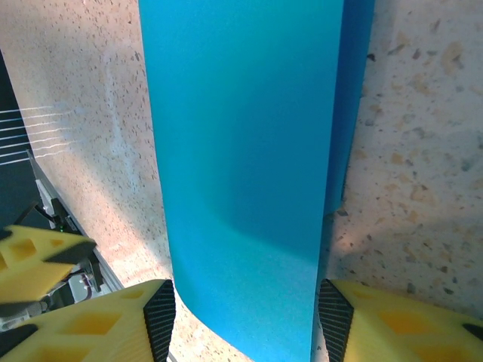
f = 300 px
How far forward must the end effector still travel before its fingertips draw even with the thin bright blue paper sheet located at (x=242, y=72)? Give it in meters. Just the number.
0.032
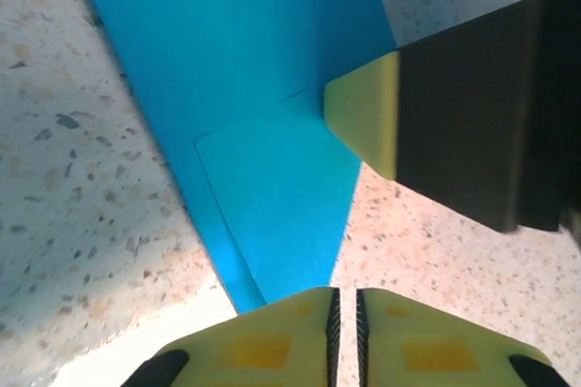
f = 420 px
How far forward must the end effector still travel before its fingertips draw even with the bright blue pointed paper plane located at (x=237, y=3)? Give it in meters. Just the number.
0.065
